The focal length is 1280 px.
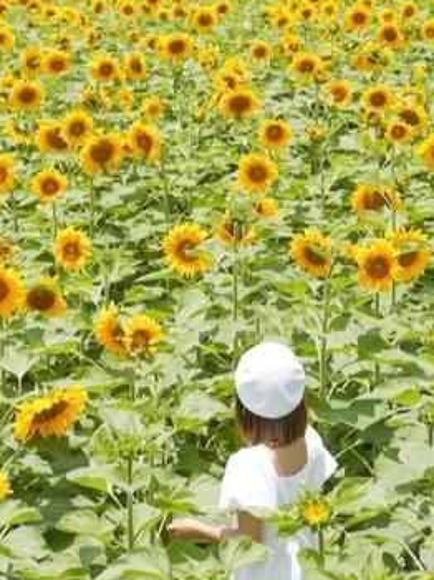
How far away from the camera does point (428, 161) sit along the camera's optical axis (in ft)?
23.8

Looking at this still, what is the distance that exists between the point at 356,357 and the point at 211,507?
141cm

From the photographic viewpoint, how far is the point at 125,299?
6038 millimetres

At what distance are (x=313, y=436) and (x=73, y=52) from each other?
343 inches

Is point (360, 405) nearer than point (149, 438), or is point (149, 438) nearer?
point (149, 438)

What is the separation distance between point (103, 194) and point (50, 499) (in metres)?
3.72

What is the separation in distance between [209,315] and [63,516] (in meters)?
2.20

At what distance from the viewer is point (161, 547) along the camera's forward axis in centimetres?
372

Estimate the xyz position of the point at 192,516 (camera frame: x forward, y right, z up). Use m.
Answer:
(3.92, -0.07, -0.69)

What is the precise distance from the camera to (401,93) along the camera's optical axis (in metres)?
8.99

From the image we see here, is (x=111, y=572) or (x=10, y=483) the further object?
(x=10, y=483)

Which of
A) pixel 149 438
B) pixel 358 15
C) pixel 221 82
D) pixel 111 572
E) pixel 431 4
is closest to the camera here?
pixel 111 572

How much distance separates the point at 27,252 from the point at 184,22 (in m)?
7.76

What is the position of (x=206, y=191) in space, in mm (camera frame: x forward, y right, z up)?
(7823, -65, 599)

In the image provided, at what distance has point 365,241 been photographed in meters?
6.86

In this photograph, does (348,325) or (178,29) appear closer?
(348,325)

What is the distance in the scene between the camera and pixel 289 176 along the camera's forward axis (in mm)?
8222

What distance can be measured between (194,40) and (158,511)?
8997 millimetres

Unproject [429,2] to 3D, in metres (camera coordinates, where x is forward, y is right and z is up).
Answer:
(15.26, 2.53, 3.41)

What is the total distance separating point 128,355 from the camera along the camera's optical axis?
4.45 m

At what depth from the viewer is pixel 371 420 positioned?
4.73 meters

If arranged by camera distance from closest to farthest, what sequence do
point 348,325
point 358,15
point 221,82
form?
point 348,325 < point 221,82 < point 358,15

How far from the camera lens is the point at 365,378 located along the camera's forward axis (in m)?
5.29
